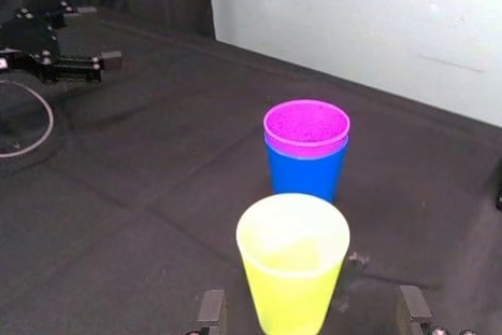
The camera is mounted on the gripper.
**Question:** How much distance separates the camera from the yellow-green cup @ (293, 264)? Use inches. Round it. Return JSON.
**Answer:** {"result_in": 11}

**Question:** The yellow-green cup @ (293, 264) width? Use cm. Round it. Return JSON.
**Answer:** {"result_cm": 6}

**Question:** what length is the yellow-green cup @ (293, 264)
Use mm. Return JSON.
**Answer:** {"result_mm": 93}

